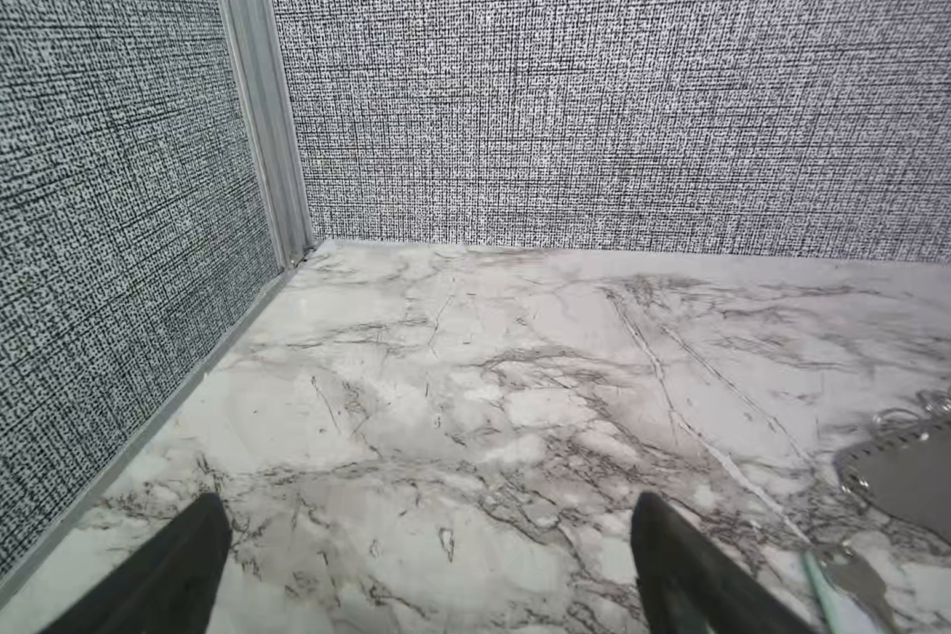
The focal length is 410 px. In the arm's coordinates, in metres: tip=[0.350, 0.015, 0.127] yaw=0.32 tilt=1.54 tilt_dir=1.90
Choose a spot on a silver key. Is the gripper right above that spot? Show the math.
Silver key: pixel (851, 572)
Where the gripper would land: below the image
Offset right in the image: about 0.201 m
Offset up in the image: about 0.049 m
Image right, in the arm's axes = (cos(yaw), sin(yaw)) = (cos(0.32), sin(0.32)) = (0.949, 0.315)
Image up, in the arm's axes = (-sin(yaw), cos(yaw)) = (-0.315, 0.949)
Move = offset right * image right + offset up * image up = 0.201 * (0.949, 0.315) + 0.049 * (-0.315, 0.949) = (0.175, 0.110) m
New position = tip + move = (0.350, 0.015) + (0.175, 0.110) = (0.525, 0.125) m
Distance to move = sqrt(0.175^2 + 0.110^2) = 0.207 m
Lined up (within 0.02 m)? 0.207 >= 0.02, so no
